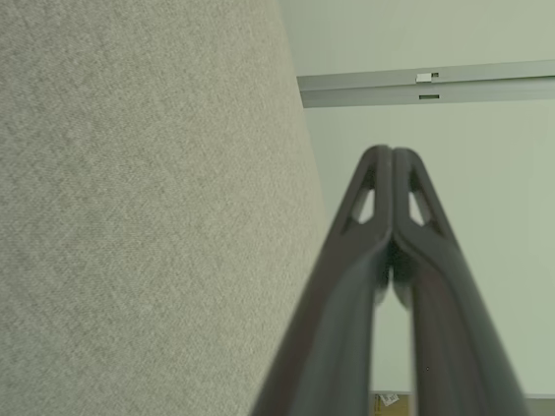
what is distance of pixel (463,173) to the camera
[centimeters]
79.3 cm
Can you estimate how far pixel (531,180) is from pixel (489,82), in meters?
0.204 m
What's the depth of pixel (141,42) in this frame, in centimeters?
20.0 cm
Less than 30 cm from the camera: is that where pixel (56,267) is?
yes
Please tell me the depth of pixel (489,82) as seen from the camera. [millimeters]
675 mm
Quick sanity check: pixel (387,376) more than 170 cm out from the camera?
no
